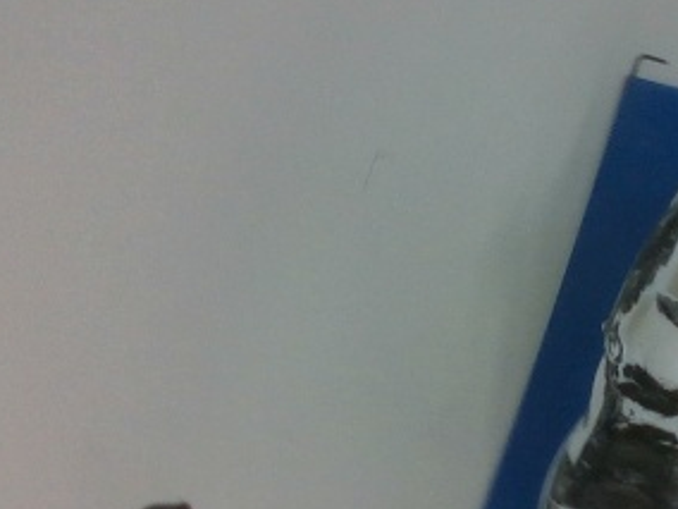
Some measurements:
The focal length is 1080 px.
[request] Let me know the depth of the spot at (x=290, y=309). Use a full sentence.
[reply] Seen from the camera, the spot at (x=290, y=309) lies at a depth of 42.2 cm.
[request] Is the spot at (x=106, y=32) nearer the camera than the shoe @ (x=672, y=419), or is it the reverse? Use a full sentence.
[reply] Between the spot at (x=106, y=32) and the shoe @ (x=672, y=419), the one that comes first in depth is the shoe @ (x=672, y=419).
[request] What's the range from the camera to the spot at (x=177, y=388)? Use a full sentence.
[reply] The camera is separated from the spot at (x=177, y=388) by 43.9 cm.
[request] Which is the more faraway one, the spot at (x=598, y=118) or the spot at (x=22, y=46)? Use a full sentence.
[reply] Of the spot at (x=598, y=118) and the spot at (x=22, y=46), the camera is farther from the spot at (x=22, y=46).
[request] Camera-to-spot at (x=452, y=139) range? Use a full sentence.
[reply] From the viewpoint of this photo, the spot at (x=452, y=139) is 40.2 cm away.
